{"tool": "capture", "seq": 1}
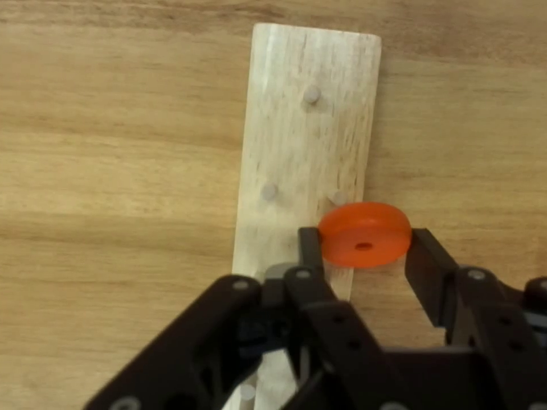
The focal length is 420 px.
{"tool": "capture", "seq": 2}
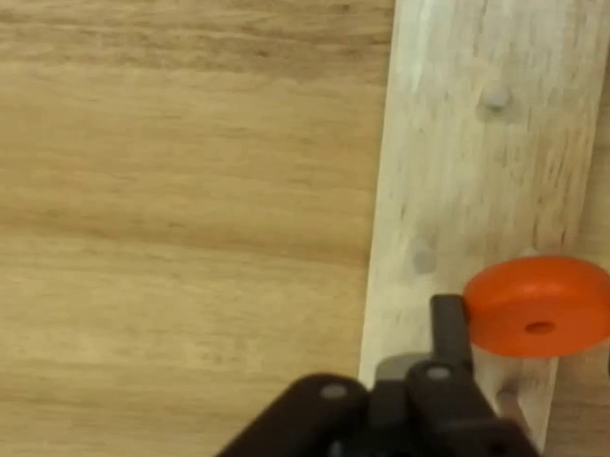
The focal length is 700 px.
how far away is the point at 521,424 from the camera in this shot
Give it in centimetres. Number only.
18.5

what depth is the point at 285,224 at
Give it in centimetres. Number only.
19.4

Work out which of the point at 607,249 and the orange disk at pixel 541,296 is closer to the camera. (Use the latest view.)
orange disk at pixel 541,296

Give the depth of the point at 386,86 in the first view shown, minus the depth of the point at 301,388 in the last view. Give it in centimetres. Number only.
6.6

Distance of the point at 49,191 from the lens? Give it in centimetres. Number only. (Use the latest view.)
19.9

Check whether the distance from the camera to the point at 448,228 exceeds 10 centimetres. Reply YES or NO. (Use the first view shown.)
YES

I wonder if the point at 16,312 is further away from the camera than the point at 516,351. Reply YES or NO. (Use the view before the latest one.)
YES

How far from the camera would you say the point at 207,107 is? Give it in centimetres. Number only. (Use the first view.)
18.6

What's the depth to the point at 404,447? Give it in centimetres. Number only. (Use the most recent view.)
11.5

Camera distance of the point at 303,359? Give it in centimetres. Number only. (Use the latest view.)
19.9

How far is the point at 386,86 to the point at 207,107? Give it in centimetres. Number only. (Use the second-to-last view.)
8.0

